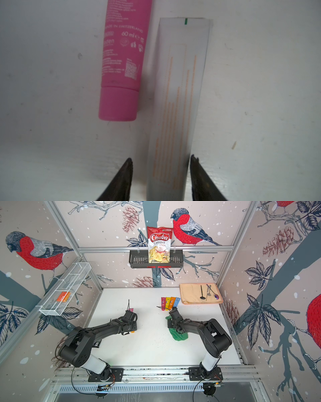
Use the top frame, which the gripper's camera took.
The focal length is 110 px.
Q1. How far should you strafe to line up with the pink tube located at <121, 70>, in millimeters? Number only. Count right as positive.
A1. -29

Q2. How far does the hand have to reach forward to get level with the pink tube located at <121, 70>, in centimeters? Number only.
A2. 2.3

